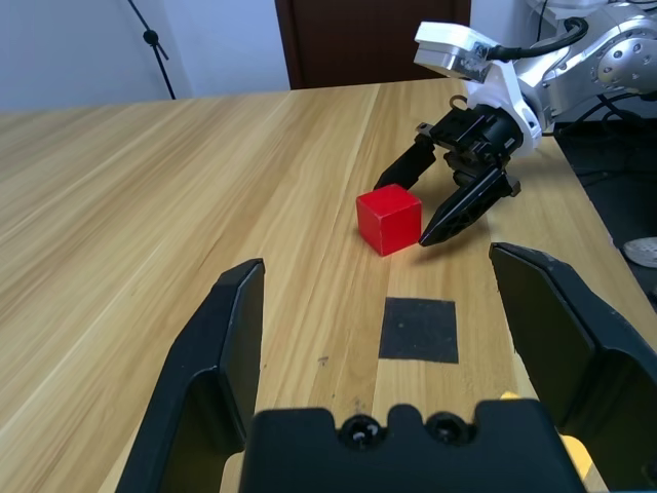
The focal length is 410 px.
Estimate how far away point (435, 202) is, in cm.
39.0
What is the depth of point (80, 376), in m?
0.269
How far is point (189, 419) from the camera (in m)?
0.070
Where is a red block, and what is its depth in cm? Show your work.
Pixel: (388, 211)
Edges: (359, 230), (421, 208)
Span in the image = √((421 - 359)² + (230 - 208)²) = 66 px
Physical span ≈ 5.6 cm
Depth = focal length × physical span / span in the image = 410 × 5.6 / 66 = 34.8 cm
